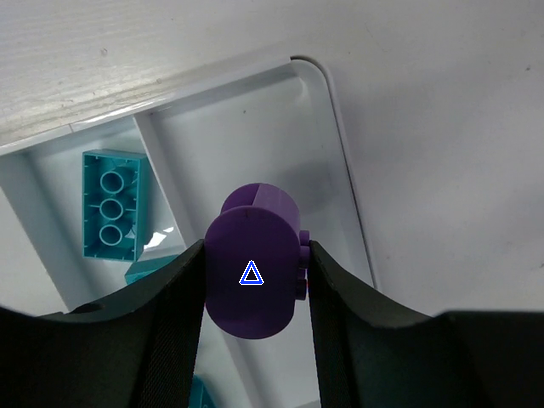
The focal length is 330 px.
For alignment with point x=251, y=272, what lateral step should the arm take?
0.1 cm to the left
